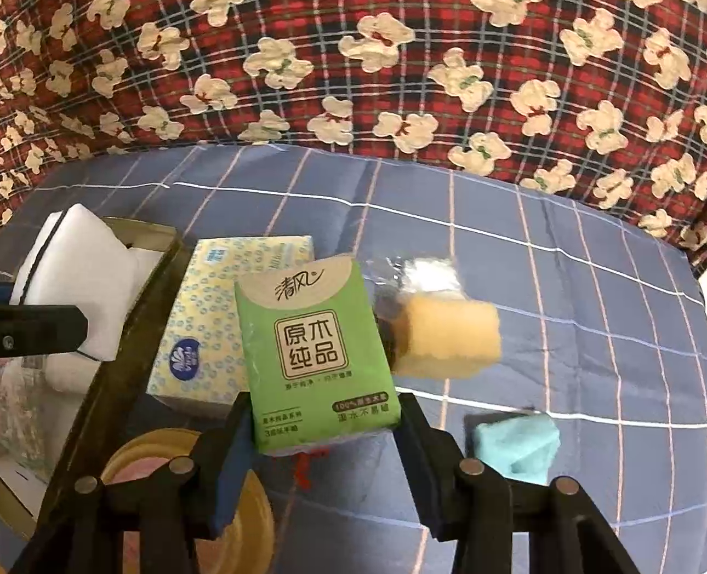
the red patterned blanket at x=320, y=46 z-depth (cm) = 28.9
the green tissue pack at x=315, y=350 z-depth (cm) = 11.0
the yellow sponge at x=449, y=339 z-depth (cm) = 19.5
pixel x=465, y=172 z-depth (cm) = 39.7
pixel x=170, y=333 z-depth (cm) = 19.2
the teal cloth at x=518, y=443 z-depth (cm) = 19.1
